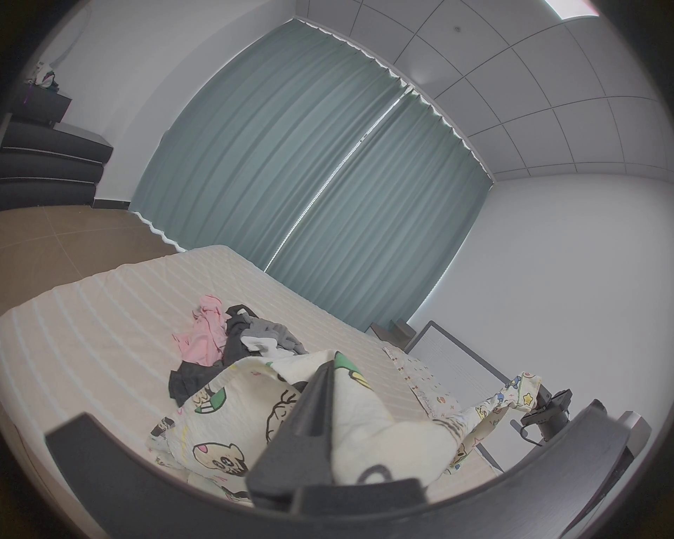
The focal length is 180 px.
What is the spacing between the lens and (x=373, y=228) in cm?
170.3

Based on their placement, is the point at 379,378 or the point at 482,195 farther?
the point at 482,195

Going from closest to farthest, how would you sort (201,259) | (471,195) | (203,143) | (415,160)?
1. (201,259)
2. (203,143)
3. (415,160)
4. (471,195)

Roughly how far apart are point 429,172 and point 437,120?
714 millimetres

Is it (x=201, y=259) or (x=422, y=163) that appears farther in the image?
(x=422, y=163)

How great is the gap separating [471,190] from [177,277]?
278.9cm

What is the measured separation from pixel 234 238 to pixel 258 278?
606 millimetres

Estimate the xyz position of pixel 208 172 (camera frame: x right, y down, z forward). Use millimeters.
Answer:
(-1144, -875, 1311)

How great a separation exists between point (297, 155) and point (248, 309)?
1376 mm

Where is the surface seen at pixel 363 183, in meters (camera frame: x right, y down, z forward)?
(0.260, -0.798, 1.586)

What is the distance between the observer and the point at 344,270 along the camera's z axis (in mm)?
1749

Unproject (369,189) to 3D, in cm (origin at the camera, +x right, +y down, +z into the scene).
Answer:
(31.5, -75.3, 160.7)

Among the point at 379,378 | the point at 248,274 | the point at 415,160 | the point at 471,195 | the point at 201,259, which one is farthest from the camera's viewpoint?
the point at 471,195

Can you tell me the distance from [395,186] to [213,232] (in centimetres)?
177.1

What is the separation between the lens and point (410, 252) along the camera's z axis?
1834 millimetres

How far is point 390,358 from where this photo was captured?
1332 millimetres

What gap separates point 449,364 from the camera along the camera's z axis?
4.112ft

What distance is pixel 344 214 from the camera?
1.62 metres

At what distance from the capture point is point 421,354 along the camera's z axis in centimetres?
154.3

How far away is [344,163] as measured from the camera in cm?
150.7

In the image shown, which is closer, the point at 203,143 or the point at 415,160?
the point at 203,143

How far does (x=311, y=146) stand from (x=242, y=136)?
0.64 meters

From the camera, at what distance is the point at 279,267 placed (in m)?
1.63
